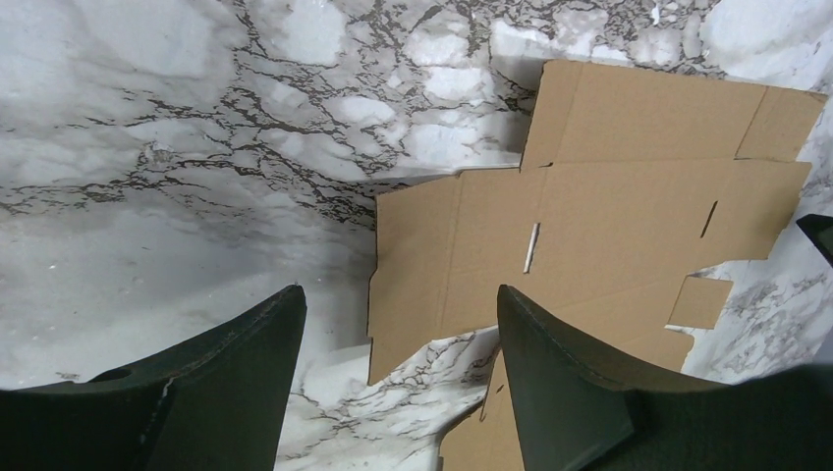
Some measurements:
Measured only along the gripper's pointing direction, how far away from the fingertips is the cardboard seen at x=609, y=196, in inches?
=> 3.7 in
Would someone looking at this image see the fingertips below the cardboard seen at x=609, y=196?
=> yes
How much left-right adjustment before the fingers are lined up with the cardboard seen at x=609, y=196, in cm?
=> 11.6 cm right
